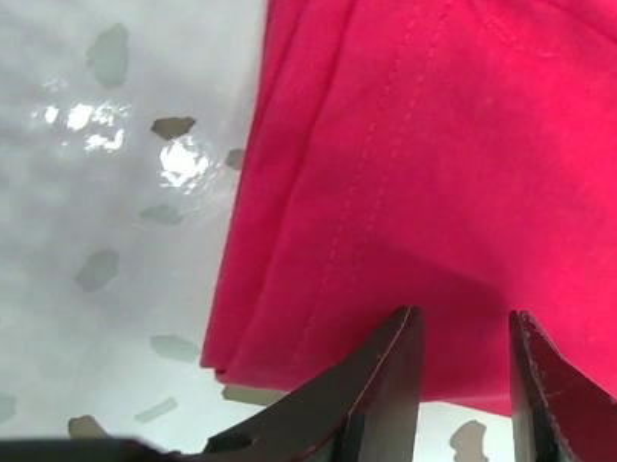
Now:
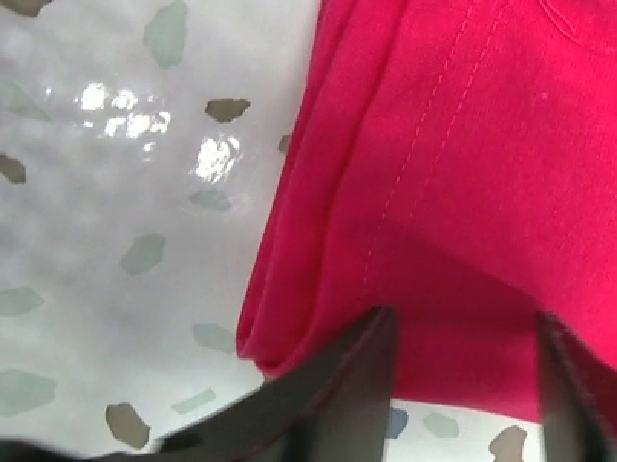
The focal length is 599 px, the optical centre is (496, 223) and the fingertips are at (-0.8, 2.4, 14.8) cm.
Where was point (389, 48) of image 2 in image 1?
[334, 62]
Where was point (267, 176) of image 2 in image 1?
[217, 190]
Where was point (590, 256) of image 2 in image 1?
[544, 252]
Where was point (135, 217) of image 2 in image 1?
[88, 235]
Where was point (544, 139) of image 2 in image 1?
[492, 143]
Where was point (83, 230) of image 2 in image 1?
[36, 248]
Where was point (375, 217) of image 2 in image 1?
[333, 227]
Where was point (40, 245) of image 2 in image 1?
out of view
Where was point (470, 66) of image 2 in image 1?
[416, 76]
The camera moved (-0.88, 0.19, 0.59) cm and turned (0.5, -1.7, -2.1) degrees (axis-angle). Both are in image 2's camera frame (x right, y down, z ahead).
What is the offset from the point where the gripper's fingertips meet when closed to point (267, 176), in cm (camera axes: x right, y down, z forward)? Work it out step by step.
Match in image 1: (217, 190)
Lens distortion: small
With the camera's turn undone = (217, 190) rotated by (-0.5, 1.7, 2.1) degrees = (240, 186)
Parallax in x = 240 - 267 = -27 px
Pixels from centre = 240 - 496 = -256 px
Depth = (focal length * move right - pixels from centre * move ahead) / parallax = (599 * (-0.88) - (-256) * 0.59) / (-27) = (-527.12 - (-151.04)) / (-27) = -376.08 / (-27) = 13.9 cm
Right of the camera = (x - centre x) * depth / focal length = (267 - 496) * 13.9 / 599 = -5.3 cm
Down from the camera = (y - centre y) * depth / focal length = (176 - 223) * 13.9 / 599 = -1.1 cm
Offset = (right, down, depth) - fingertips = (-5.3, -1.1, 13.9) - (-0.8, 2.4, 14.8) = (-4.5, -3.5, -0.9) cm
Would closing now pinch that exact spot? no
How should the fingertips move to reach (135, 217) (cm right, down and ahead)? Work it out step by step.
Match in image 1: (88, 235)
Lens distortion: small
With the camera's turn undone = (88, 235) rotated by (-0.5, 1.7, 2.1) degrees = (113, 226)
Parallax in x = 113 - 135 = -22 px
Pixels from centre = 113 - 496 = -383 px
Depth = (focal length * move right - pixels from centre * move ahead) / parallax = (599 * (-0.88) - (-383) * 0.59) / (-22) = (-527.12 - (-225.97)) / (-22) = -301.15 / (-22) = 13.7 cm
Right of the camera = (x - centre x) * depth / focal length = (135 - 496) * 13.7 / 599 = -8.3 cm
Down from the camera = (y - centre y) * depth / focal length = (217 - 223) * 13.7 / 599 = -0.1 cm
Offset = (right, down, depth) - fingertips = (-8.3, -0.1, 13.7) - (-0.8, 2.4, 14.8) = (-7.5, -2.5, -1.1) cm
Would closing now pinch that exact spot? no
